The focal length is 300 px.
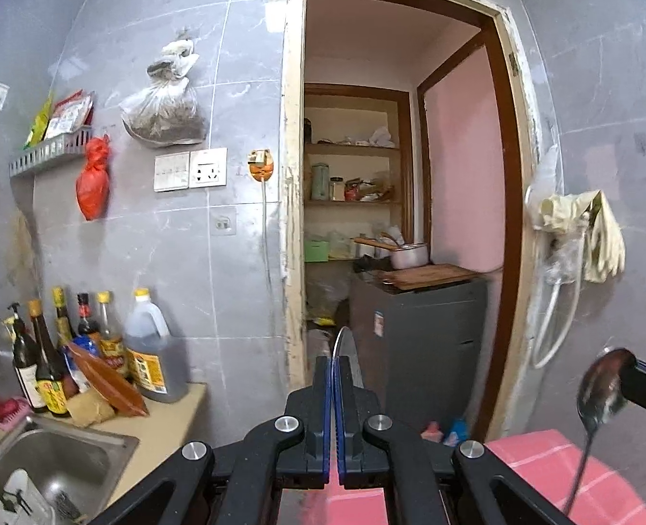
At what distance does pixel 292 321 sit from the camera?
67.5 cm

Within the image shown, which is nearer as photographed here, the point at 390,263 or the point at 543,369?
the point at 543,369

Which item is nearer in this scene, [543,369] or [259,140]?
[259,140]

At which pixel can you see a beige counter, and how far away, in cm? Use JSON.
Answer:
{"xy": [162, 426], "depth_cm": 46.2}

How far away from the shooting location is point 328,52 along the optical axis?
66.77 inches

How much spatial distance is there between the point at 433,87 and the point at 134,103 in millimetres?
1687

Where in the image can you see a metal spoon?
(348, 353)

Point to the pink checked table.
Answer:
[600, 498]

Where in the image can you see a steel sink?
(46, 474)

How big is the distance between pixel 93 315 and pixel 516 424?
4.538 feet

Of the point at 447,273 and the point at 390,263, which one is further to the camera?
the point at 390,263

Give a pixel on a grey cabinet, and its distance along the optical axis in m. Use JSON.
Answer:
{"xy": [422, 339], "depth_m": 1.114}

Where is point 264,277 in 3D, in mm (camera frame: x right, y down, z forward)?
(-128, 32, 644)

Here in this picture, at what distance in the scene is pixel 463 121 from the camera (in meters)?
1.284

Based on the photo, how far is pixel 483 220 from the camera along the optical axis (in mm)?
1213

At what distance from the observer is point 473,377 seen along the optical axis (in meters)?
1.195

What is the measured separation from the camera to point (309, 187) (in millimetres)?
1910

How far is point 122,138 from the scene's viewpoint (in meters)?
0.557

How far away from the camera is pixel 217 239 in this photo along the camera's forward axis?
2.028ft

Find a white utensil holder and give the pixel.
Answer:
[22,512]

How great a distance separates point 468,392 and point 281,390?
99.6 cm

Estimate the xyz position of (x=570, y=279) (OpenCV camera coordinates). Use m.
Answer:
(0.664, 0.028, 0.596)

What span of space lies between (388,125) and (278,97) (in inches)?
63.28
